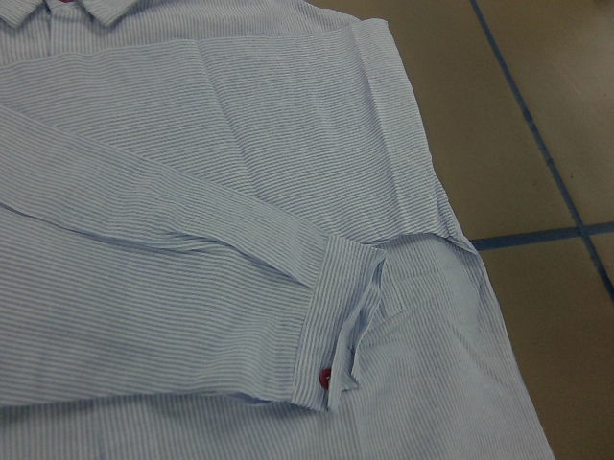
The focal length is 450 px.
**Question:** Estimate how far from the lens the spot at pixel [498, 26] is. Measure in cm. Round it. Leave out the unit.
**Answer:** 50

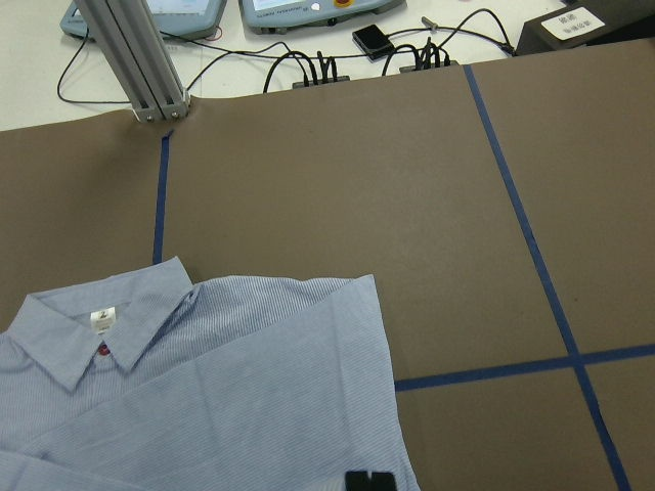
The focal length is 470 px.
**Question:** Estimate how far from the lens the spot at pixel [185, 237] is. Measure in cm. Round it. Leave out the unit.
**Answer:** 53

